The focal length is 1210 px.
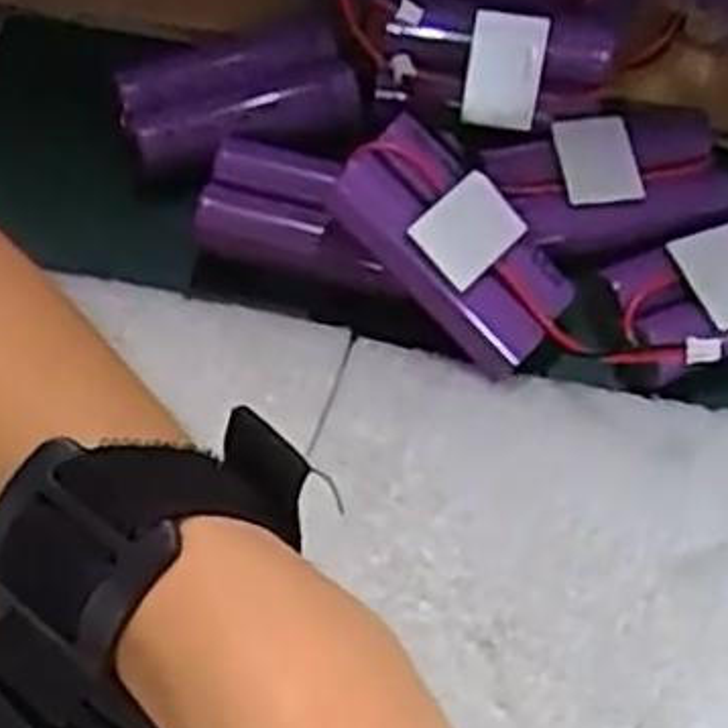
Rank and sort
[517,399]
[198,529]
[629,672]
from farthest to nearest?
1. [517,399]
2. [629,672]
3. [198,529]

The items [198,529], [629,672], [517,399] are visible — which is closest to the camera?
[198,529]

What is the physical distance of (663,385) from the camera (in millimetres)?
321

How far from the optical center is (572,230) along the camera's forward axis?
344 mm

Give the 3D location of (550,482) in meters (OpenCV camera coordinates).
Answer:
(0.046, 0.030, 0.300)

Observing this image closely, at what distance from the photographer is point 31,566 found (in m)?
0.215

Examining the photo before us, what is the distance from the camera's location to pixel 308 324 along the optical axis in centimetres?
32.7

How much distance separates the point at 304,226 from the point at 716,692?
0.160 m

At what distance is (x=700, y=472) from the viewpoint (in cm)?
30.5

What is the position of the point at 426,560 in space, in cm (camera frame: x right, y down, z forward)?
(1.5, 4.7, 28.7)

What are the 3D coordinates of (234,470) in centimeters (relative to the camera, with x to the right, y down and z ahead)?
(-2.5, 2.1, 23.3)

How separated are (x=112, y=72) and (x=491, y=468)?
0.165m

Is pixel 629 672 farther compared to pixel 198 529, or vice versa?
pixel 629 672

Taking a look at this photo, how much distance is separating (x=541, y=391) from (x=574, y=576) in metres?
0.055

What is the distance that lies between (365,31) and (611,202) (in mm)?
89

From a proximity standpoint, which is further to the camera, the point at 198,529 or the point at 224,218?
the point at 224,218

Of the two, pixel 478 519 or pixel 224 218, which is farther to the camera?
pixel 224 218

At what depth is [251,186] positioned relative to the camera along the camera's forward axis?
34.0 centimetres

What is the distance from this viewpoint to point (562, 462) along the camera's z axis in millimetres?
305

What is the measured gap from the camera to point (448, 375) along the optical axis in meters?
0.321

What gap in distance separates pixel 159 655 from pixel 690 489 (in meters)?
0.156

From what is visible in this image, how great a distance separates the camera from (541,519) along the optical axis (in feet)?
0.963

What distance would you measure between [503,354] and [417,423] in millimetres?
29
